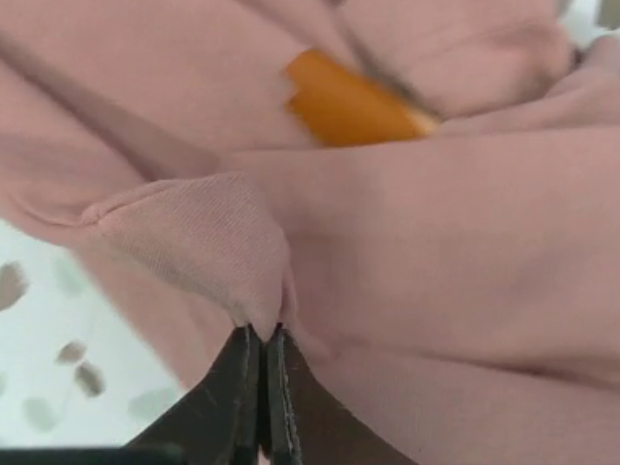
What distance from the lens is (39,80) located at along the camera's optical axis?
0.197 meters

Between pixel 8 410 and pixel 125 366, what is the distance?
0.173 feet

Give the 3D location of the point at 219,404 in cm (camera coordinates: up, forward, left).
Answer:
(-2.6, 9.4, 1.4)

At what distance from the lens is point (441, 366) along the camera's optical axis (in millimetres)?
199

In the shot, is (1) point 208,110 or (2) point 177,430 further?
(1) point 208,110

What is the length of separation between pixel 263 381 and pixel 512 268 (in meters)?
0.110

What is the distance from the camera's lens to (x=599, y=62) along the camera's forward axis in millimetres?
191

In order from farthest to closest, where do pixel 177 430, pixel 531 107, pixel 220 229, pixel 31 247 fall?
pixel 31 247 > pixel 531 107 > pixel 220 229 > pixel 177 430

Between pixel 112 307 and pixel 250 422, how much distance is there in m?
0.152

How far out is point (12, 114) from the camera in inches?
7.33

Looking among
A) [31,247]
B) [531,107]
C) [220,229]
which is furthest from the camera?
[31,247]

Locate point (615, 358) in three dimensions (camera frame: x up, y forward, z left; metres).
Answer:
(-0.038, 0.195, -0.092)

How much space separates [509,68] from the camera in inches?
7.31

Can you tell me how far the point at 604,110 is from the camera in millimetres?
189

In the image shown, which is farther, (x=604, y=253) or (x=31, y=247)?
(x=31, y=247)

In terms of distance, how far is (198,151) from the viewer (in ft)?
0.659

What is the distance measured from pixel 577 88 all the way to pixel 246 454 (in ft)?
0.502

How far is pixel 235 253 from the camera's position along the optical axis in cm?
15.2

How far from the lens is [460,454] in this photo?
0.191 meters

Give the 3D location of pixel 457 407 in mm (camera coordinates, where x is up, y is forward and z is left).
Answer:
(-53, 195, -45)

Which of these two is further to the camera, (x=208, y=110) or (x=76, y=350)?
(x=76, y=350)

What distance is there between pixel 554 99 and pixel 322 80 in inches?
2.59

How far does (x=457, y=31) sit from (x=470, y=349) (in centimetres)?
9.4
